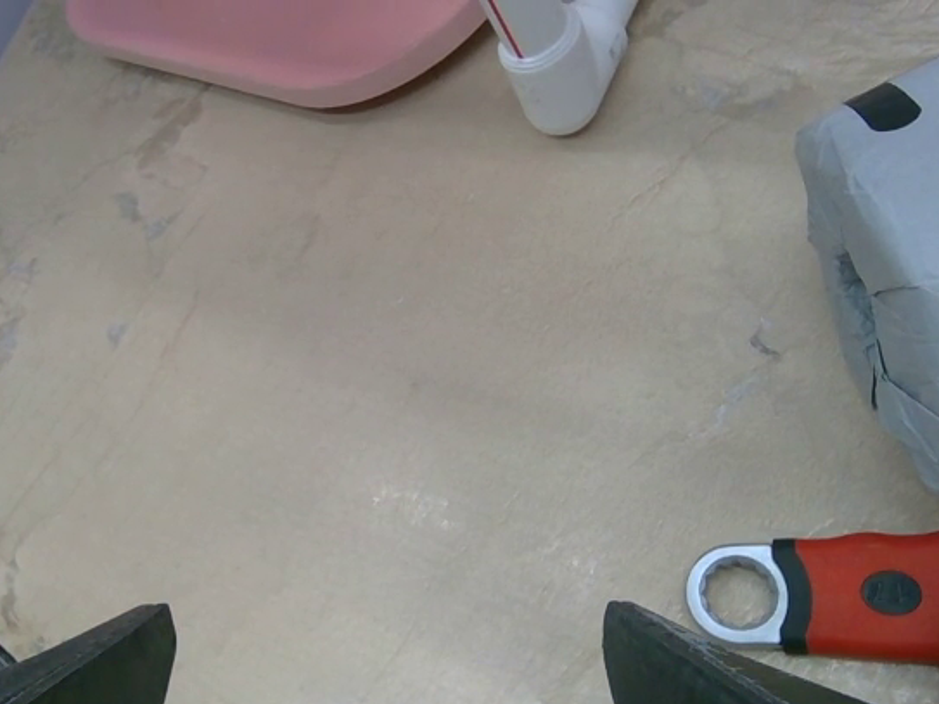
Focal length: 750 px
How far forward along the tool axis does the red-handled wrench sit relative to the gripper's fingertips in inches? approximately 1.5 inches
Relative to my fingertips, how far to the side is the red-handled wrench in inches? 5.4 inches to the right
